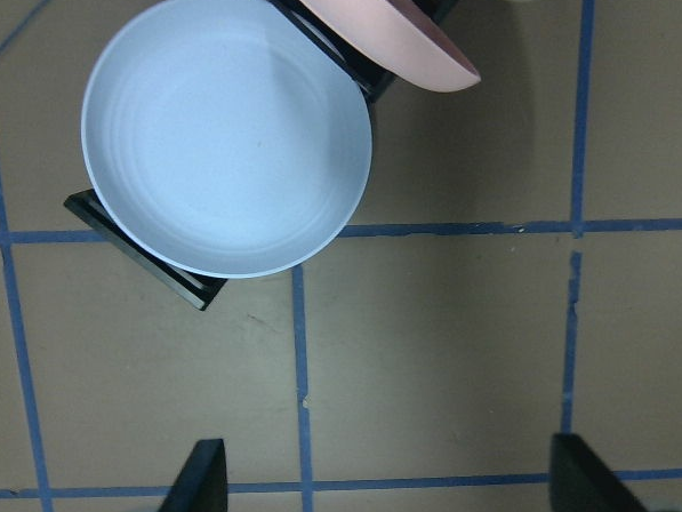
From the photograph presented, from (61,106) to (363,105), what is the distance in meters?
0.241

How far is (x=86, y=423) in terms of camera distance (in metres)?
0.472

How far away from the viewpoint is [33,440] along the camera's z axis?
1.553 feet

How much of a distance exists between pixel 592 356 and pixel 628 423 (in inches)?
3.09

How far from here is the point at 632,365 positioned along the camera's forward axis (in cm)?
47.7

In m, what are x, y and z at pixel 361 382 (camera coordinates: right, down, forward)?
(0.018, 0.113, 0.473)

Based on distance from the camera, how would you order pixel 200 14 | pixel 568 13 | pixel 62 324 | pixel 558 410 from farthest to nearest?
1. pixel 558 410
2. pixel 62 324
3. pixel 568 13
4. pixel 200 14

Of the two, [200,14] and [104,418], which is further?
[104,418]

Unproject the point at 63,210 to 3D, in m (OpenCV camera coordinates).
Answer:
(-0.228, -0.037, 0.436)

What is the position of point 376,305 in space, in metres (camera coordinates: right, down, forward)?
(0.031, 0.043, 0.460)

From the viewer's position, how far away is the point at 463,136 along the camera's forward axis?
43.3cm

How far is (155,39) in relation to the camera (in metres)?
0.373

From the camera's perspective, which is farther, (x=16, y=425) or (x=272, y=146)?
(x=16, y=425)

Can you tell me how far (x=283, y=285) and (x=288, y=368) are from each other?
7.6cm

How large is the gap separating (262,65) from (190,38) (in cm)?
5.4

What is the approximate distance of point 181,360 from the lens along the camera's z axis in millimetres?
463

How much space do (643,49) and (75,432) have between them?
22.88 inches

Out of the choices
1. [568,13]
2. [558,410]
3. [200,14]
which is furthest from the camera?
[558,410]

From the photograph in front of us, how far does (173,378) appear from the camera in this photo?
0.466 meters

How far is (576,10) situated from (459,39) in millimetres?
94

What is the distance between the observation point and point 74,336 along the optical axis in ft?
1.496

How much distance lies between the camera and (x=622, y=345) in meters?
0.473
